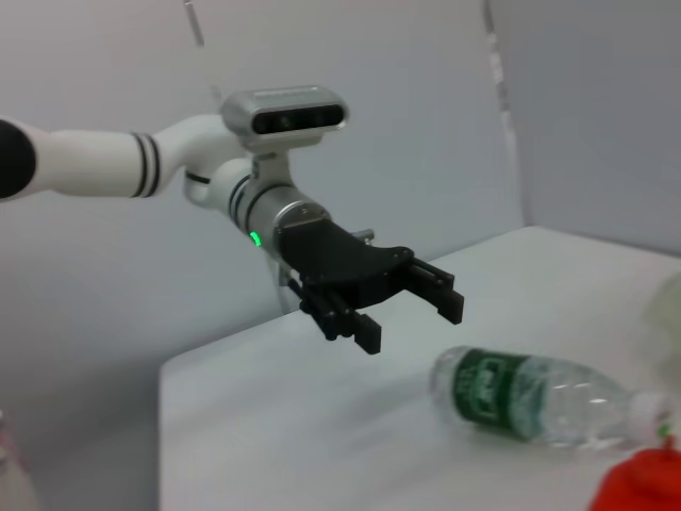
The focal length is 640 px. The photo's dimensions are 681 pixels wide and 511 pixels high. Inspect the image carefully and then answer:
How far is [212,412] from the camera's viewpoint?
27.54 inches

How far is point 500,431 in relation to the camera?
0.515 metres

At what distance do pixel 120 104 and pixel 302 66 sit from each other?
24.7 centimetres

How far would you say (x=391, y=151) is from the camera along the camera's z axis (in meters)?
0.956

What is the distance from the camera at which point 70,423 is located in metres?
0.890

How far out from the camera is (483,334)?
695 mm

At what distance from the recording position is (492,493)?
447mm

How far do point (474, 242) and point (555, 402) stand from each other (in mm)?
581

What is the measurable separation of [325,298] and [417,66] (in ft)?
1.913

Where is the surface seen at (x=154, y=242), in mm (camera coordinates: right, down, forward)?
(-264, -20, 885)

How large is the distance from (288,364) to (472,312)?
0.745ft

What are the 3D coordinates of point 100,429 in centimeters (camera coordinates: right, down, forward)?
(-34.4, 24.0, 90.4)

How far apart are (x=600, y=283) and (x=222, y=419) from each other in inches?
17.50

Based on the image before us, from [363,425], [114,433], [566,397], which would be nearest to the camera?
[566,397]

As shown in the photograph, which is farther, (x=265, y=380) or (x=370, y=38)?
(x=370, y=38)

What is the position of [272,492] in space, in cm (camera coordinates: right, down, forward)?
(-6.0, 19.0, 52.4)

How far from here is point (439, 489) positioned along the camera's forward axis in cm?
46.9

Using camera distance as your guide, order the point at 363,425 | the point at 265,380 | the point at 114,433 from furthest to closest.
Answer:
the point at 114,433, the point at 265,380, the point at 363,425

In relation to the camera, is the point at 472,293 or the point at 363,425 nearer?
the point at 363,425

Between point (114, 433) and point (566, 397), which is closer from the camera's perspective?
point (566, 397)

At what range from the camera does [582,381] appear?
455 mm

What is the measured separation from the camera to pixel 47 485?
35.30 inches

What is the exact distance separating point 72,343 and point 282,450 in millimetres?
429
